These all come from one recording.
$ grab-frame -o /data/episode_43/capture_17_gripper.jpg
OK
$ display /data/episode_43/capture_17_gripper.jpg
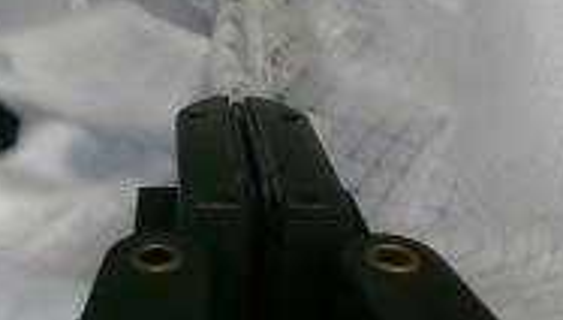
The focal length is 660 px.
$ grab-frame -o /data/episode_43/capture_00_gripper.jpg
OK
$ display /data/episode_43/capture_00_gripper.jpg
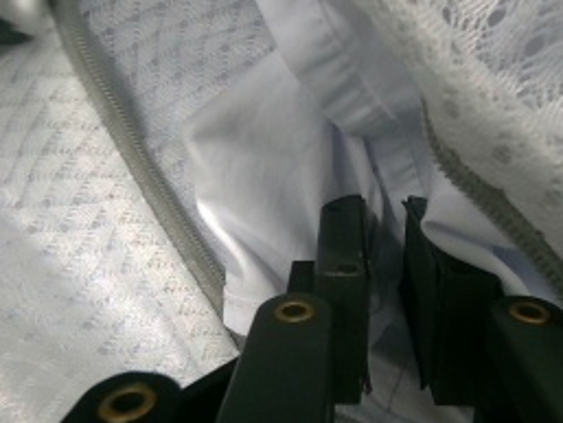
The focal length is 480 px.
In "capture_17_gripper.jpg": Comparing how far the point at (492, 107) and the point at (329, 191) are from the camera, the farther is the point at (492, 107).
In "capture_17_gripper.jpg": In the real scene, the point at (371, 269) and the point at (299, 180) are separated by 1.7 cm, point to point.
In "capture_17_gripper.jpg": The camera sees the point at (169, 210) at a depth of 9.2 cm.
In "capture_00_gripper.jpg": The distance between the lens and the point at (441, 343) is 7.4 cm.
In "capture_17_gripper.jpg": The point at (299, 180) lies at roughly 8.5 cm from the camera.
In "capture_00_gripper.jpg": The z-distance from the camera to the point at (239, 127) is 10.5 cm.
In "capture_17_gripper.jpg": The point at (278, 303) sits 8.1 cm from the camera.
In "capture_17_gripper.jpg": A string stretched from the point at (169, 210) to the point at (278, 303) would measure 2.1 cm.
